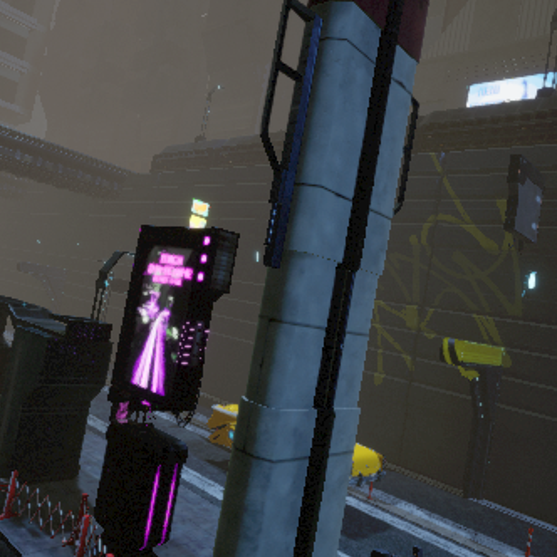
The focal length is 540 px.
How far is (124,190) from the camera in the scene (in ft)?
114

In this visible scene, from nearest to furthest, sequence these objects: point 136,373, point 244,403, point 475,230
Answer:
point 244,403 < point 136,373 < point 475,230

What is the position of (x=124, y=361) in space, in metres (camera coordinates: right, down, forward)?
(-3.02, 1.60, 10.19)

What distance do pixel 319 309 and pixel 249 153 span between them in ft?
74.9

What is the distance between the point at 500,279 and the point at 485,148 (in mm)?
4980

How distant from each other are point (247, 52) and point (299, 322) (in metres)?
46.8

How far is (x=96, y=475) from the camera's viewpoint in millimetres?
13160

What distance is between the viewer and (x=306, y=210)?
279 inches

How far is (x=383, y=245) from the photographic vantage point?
843 cm

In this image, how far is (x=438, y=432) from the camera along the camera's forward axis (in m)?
19.9

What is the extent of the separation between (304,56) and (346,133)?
1.17 m

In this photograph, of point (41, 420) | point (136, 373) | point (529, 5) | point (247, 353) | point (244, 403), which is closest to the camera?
point (244, 403)

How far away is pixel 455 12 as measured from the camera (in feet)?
129

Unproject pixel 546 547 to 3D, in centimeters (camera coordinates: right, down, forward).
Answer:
(690, 704, 1512)

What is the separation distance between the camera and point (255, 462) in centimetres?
692

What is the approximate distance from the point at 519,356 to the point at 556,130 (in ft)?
25.7

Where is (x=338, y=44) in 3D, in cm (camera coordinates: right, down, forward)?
(76, -314, 721)

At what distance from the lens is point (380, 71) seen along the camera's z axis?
25.6ft

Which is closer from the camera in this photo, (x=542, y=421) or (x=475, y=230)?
(x=542, y=421)

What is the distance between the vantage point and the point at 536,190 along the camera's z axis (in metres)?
17.9

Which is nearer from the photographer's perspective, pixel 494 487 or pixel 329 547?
pixel 329 547

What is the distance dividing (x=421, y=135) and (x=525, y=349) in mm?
9307

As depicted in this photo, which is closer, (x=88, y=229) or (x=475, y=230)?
(x=475, y=230)
